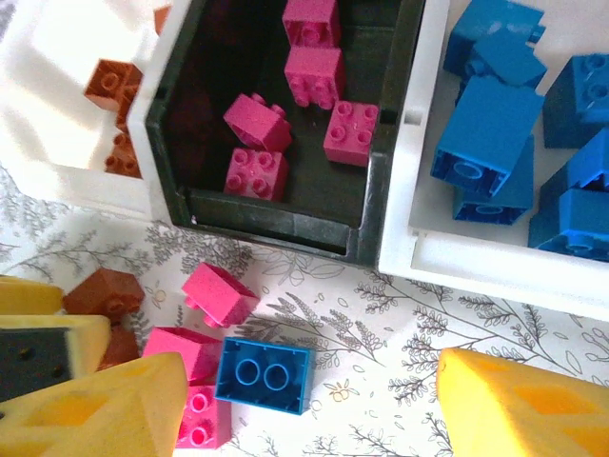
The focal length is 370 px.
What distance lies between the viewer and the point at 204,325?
230mm

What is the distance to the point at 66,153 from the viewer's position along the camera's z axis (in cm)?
26.5

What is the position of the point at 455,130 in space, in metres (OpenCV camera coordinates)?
(0.063, -0.041, 0.158)

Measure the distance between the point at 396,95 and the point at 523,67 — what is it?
0.238ft

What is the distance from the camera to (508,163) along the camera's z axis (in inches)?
5.89

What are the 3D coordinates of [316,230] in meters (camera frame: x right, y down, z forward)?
(0.005, 0.001, 0.188)

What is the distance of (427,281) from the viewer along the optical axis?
180 mm

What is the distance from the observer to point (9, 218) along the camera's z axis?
0.287 m

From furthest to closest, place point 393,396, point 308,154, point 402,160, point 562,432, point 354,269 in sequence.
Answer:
point 308,154 → point 354,269 → point 393,396 → point 402,160 → point 562,432

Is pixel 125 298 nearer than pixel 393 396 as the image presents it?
No

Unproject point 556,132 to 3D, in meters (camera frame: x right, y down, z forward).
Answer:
(0.133, -0.051, 0.196)

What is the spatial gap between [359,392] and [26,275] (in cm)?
25.0

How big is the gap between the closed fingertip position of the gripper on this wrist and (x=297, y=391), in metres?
0.110

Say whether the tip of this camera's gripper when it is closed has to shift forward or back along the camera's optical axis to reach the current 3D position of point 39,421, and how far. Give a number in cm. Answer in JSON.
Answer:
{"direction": "back", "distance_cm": 2.9}

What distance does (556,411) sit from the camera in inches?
2.80

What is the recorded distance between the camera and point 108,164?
0.815ft

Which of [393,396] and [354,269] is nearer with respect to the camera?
[393,396]

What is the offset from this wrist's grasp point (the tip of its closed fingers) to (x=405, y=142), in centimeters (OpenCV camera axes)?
(3.8, -7.0, 5.5)

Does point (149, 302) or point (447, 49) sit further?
point (149, 302)

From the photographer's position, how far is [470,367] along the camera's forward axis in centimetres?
7.8

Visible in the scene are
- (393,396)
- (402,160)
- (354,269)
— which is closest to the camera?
(402,160)

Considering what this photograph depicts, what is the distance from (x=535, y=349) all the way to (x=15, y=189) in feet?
1.238

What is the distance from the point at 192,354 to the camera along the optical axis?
0.194m

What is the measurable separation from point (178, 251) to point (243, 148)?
0.081 meters

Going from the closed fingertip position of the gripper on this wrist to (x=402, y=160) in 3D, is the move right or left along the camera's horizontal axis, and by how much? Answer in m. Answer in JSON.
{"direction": "right", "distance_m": 0.037}

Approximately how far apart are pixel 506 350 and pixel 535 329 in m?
0.018

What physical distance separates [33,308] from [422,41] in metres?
0.267
